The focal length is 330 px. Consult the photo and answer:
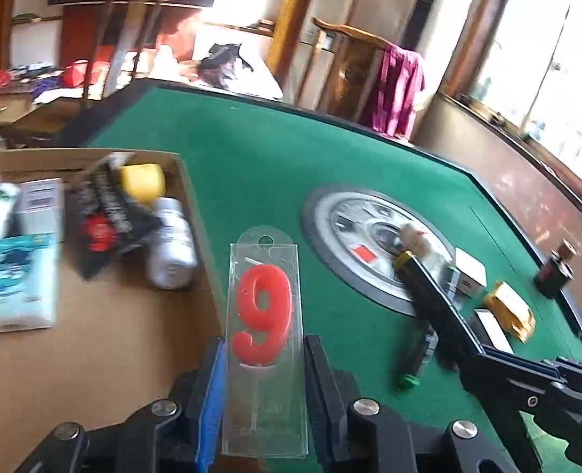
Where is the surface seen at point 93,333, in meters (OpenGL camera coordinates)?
(-0.125, -0.060, -0.174)

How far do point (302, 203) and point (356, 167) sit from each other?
0.19 m

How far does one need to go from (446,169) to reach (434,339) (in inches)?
24.12

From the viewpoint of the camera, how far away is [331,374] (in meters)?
0.10

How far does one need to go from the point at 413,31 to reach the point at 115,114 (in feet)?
6.17

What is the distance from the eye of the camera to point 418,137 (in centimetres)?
206.5

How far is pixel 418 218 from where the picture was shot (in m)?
0.46

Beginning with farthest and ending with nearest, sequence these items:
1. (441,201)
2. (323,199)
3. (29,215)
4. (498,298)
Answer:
(441,201)
(323,199)
(498,298)
(29,215)

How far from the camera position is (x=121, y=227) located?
212 millimetres

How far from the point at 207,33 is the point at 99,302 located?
222.7 centimetres

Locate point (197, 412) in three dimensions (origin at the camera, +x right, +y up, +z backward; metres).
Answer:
(-0.024, -0.045, -0.073)

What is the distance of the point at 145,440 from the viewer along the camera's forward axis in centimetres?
5.9

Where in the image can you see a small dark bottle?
(556, 266)

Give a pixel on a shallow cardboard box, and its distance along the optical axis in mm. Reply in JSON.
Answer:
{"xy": [15, 370], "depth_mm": 131}

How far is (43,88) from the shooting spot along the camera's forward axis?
1512mm

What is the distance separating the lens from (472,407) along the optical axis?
226 millimetres

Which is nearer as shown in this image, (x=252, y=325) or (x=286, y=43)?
(x=252, y=325)

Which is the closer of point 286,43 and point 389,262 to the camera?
point 389,262

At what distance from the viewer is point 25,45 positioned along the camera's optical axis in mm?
1564
